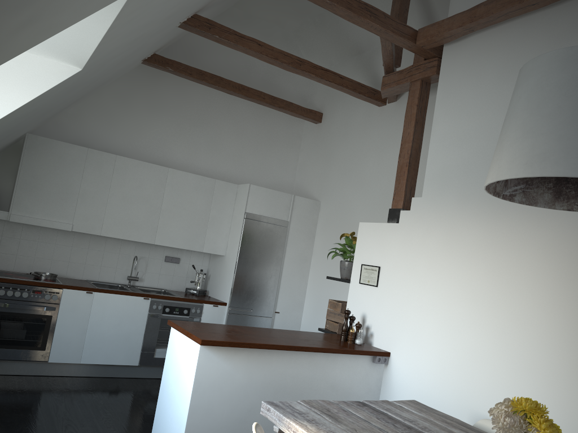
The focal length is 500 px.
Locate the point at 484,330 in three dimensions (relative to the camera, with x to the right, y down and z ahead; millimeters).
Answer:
(1340, 779, 3430)

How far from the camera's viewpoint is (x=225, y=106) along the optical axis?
263 inches

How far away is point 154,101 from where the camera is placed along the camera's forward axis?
6.20 m

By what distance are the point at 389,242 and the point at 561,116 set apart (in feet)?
8.83

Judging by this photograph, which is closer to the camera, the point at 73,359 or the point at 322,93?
the point at 73,359

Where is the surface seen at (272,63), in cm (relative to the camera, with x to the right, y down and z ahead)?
(-17, -157, 513)

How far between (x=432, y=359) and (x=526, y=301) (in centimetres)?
89

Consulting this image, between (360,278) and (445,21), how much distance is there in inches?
90.3

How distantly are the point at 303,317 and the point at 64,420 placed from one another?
3187mm

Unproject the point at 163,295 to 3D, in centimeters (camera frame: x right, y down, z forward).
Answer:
(-140, 88, 557)

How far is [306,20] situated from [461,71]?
3.30 meters

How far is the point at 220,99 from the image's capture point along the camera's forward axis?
21.8 feet

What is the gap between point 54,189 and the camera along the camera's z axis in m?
5.21

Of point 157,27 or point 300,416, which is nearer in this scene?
point 300,416

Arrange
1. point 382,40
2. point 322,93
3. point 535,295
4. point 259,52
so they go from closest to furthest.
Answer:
point 535,295 → point 382,40 → point 259,52 → point 322,93

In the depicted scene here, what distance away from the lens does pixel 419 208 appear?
416 centimetres

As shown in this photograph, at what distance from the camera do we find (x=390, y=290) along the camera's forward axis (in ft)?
14.0

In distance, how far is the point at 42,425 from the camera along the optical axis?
12.3ft

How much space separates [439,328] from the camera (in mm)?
3751

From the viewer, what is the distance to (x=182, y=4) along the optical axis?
11.8ft

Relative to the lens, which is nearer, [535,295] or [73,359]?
[535,295]

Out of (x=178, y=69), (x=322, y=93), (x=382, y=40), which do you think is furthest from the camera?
(x=322, y=93)

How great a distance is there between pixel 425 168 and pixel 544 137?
335cm
